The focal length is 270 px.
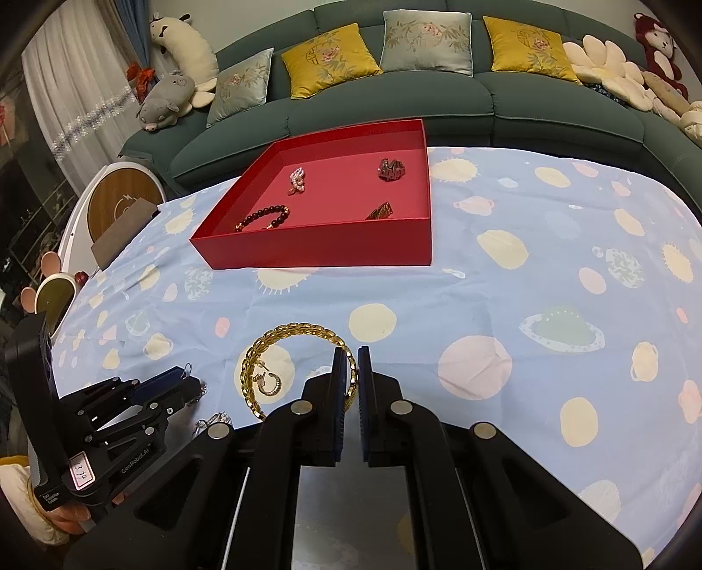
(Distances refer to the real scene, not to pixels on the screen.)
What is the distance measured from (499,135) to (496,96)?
0.142 metres

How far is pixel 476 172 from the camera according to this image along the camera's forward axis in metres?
0.288

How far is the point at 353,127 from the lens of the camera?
35.1 cm

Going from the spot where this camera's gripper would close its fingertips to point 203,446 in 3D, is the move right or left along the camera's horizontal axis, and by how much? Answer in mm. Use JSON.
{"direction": "left", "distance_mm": 41}

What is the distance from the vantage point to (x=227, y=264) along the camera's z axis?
26.8cm

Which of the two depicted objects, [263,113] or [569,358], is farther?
[263,113]

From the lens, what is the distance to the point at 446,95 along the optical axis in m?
0.664

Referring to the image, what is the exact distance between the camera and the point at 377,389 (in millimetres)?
89

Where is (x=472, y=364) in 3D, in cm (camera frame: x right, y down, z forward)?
(7.7, 5.1, 15.6)

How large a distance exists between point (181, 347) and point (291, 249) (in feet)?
0.488

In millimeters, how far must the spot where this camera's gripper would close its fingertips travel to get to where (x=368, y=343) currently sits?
57

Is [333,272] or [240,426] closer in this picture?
[240,426]

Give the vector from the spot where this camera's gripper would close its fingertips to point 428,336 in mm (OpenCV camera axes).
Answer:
(51, -1, 47)

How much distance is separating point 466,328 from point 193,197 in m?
0.540

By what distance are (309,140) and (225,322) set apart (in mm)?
306

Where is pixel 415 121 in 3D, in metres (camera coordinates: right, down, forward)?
(0.091, -0.230, 0.323)

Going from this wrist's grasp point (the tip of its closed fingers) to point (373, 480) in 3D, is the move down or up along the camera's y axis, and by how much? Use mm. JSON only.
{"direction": "down", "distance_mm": 77}

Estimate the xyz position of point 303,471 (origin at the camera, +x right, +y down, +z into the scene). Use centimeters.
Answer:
(-3.0, 11.6, 13.7)

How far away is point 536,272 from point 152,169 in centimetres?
153.7

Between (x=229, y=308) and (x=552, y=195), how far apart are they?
37.0 cm

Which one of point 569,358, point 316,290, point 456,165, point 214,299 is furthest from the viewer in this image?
point 456,165

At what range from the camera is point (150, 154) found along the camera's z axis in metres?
0.975

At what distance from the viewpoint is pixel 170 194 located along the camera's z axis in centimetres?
116.5

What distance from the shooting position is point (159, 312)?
26.8cm

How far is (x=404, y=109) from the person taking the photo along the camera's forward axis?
709 millimetres

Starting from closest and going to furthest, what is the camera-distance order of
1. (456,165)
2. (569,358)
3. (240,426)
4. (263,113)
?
1. (569,358)
2. (240,426)
3. (456,165)
4. (263,113)

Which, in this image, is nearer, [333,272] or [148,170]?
[333,272]
